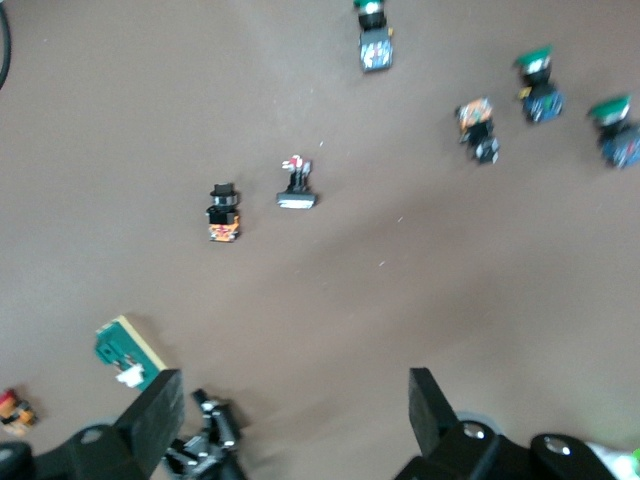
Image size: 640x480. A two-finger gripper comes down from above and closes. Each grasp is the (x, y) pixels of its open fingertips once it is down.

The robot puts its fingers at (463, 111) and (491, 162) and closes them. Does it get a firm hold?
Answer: No

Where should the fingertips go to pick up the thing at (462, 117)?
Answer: [[453, 141], [498, 127]]

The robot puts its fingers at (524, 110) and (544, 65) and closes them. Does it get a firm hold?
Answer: No

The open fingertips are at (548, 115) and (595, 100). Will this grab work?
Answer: No

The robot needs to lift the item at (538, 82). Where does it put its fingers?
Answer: [[511, 96], [557, 79]]

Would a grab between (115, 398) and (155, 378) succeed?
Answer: No

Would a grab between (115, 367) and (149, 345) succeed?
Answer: Yes

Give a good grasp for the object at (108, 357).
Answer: [[116, 372], [141, 334]]

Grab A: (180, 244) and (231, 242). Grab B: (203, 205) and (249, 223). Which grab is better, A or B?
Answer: B

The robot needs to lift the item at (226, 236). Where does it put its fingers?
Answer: [[198, 213], [252, 212]]

